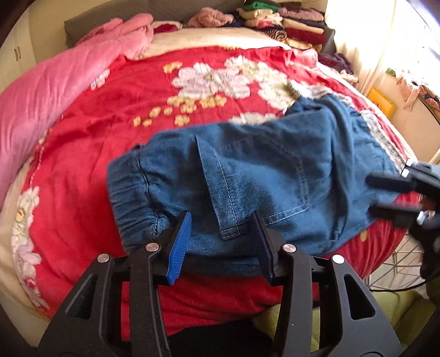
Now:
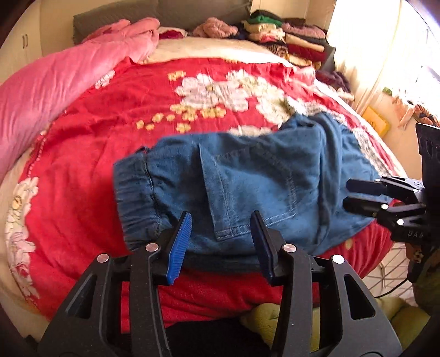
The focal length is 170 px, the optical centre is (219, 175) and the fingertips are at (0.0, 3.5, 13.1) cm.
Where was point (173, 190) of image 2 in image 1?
[170, 187]
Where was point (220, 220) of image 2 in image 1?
[226, 217]
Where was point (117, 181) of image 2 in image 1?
[111, 182]
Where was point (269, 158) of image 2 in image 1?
[276, 146]
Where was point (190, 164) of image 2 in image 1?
[187, 158]
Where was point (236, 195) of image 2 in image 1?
[242, 188]
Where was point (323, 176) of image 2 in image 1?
[336, 161]
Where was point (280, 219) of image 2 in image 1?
[293, 214]
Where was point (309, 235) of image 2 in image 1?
[325, 229]
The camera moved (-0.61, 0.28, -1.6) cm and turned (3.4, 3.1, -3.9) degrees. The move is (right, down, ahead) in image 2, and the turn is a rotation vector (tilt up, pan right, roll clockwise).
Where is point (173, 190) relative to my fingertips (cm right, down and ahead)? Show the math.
Same point in image 1: (170, 187)
Lens distortion: small
With the camera's turn undone = (170, 187) rotated by (-3.4, -3.1, 3.9) degrees = (159, 194)
Disparity in x = 159 − 173 = -14 px
Pixels from centre = 159 − 219 = -60 px
Depth = (focal length × move right − pixels from centre × move ahead) / disparity = (170 × (-0.61) − (-60) × (-1.6)) / (-14) = (-103.7 − 96) / (-14) = -199.7 / (-14) = 14.3 cm
Right of the camera = (x − centre x) × depth / focal length = (173 − 219) × 14.3 / 170 = -3.9 cm
Down from the camera = (y − centre y) × depth / focal length = (190 − 175) × 14.3 / 170 = 1.3 cm
From the fingertips = (right, down, depth) − fingertips = (-3.9, 1.3, 14.3) − (0.0, 3.5, 13.1) = (-3.9, -2.2, 1.2) cm
Between the fingers? no
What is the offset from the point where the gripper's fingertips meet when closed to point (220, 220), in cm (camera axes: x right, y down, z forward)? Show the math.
Same point in image 1: (226, 217)
Lens distortion: small
With the camera's turn undone = (226, 217) rotated by (-3.4, -3.1, 3.9) degrees = (214, 228)
Disparity in y = 228 − 220 = 8 px, too small to triangulate
Depth by eye ≈ 13.2 cm
Right of the camera = (x − centre x) × depth / focal length = (220 − 219) × 13.2 / 170 = 0.1 cm
Down from the camera = (y − centre y) × depth / focal length = (220 − 175) × 13.2 / 170 = 3.5 cm
From the fingertips = (right, down, depth) − fingertips = (0.1, 3.5, 13.2) − (0.0, 3.5, 13.1) = (0.1, 0.0, 0.1) cm
Between the fingers? yes
